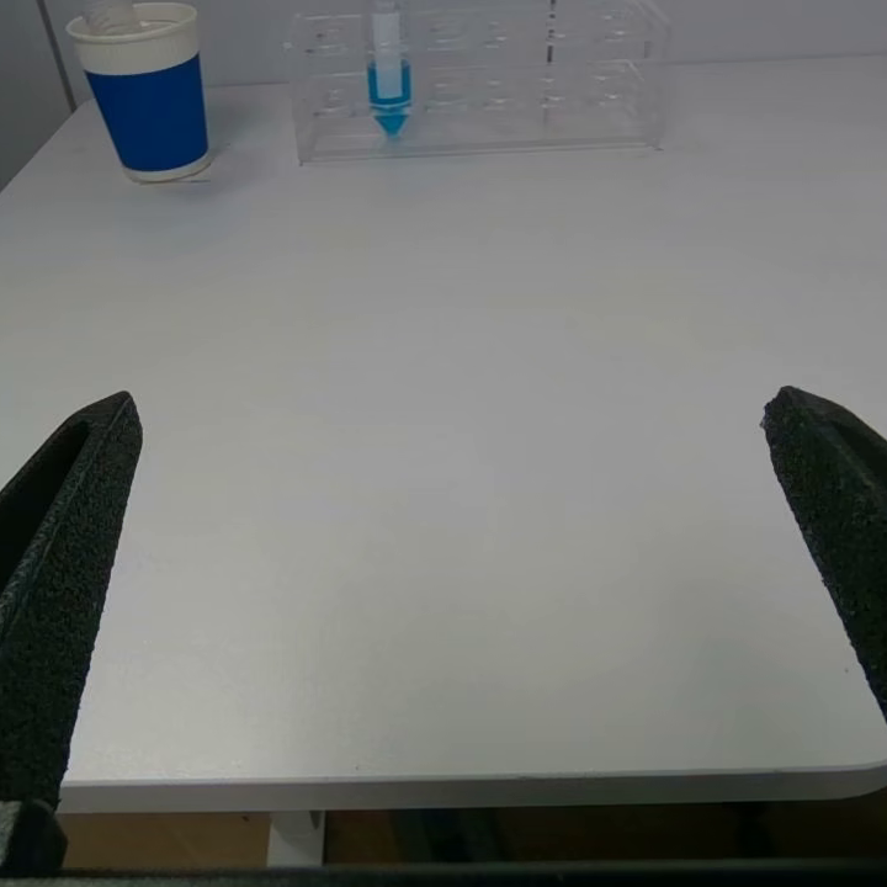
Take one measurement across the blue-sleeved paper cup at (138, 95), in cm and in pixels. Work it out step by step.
Physical span ≈ 6.4 cm
Opposite edges: (99, 105), (200, 80)
Span in pixels = √((200 − 99)² + (105 − 80)²) = 104 px
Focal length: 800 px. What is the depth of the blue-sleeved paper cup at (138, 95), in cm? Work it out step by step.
Depth = focal length × physical span / span in pixels = 800 × 6.4 / 104 = 49.2 cm
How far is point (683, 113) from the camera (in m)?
0.566
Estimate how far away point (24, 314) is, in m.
0.405
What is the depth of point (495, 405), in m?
0.330
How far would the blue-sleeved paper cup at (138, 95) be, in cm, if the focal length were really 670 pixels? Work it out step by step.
Depth = focal length × physical span / span in pixels = 670 × 6.4 / 104 = 41.2 cm
